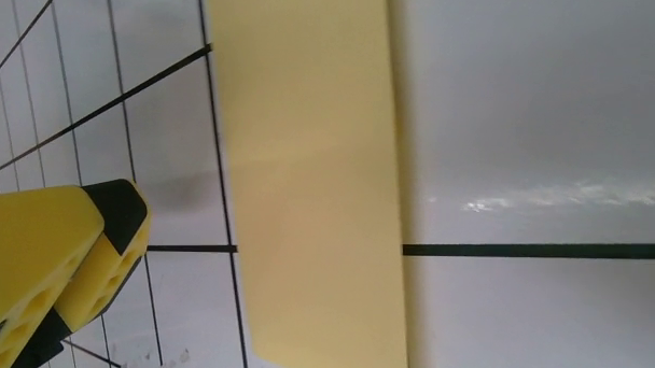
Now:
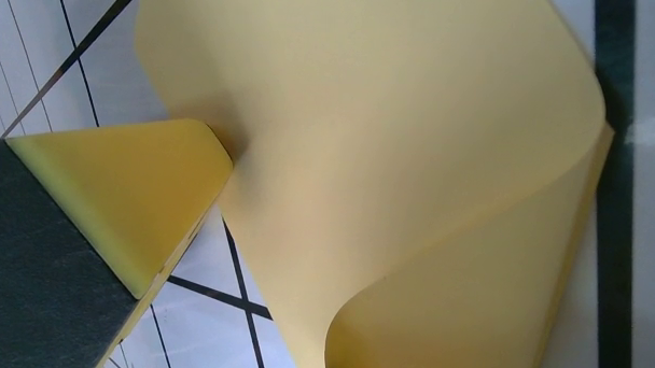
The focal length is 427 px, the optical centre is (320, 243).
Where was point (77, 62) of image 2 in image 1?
[121, 103]
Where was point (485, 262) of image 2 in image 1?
[349, 186]
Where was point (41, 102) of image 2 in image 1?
[72, 131]
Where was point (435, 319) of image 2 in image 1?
[331, 218]
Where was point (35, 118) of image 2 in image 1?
[58, 144]
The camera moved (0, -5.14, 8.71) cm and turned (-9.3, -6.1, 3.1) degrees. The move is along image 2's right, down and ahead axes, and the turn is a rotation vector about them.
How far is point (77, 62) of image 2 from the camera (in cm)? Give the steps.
Same point in image 1: (121, 103)
Lens distortion: small
Without the rotation = (121, 103) rotated by (9.3, 6.1, -3.1) degrees = (154, 40)
Shift in x = 154 - 77 = 77 px
Pixels from centre = 154 - 320 = -166 px
Depth = (focal length * move right - pixels from centre * move ahead) / shift = (427 * 0 - (-166) * 8.71) / 77 = (0 - (-1445.86)) / 77 = 1445.86 / 77 = 18.8 cm
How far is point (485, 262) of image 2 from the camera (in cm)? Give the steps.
Same point in image 1: (349, 186)
Lens distortion: small
Without the rotation = (349, 186) rotated by (9.3, 6.1, -3.1) degrees = (392, 109)
Shift in y = 109 - 262 = -153 px
Pixels from centre = 109 - 243 = -134 px
Depth = (focal length * move down - pixels from centre * move ahead) / shift = (427 * (-5.14) - (-134) * 8.71) / (-153) = (-2194.78 - (-1167.14)) / (-153) = -1027.64 / (-153) = 6.7 cm
